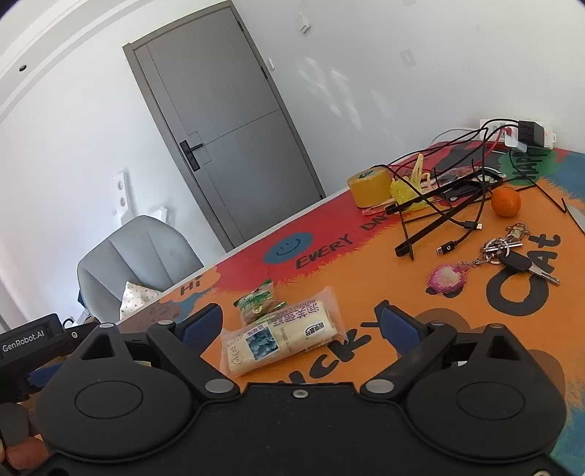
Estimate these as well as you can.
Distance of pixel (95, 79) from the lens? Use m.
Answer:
1.273 m
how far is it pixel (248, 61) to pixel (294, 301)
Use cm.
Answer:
188.0 cm
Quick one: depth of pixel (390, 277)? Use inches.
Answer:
11.5 in
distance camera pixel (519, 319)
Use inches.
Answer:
6.5 in
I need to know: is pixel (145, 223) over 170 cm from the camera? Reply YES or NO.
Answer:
NO
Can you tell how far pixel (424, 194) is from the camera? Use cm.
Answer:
38.5 cm
